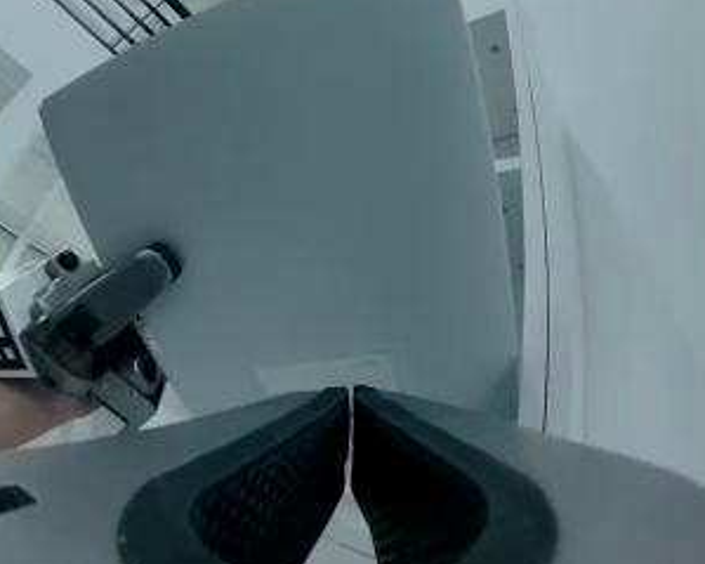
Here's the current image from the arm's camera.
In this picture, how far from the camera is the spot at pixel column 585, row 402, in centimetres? 39.4 centimetres
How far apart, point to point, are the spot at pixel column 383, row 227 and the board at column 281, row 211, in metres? 0.054 metres
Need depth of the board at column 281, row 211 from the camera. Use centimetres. 18.0 centimetres
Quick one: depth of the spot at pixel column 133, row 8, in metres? 1.891 metres
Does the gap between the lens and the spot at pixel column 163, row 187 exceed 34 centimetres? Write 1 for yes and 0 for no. 0
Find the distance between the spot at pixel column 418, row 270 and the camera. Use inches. 7.6 inches
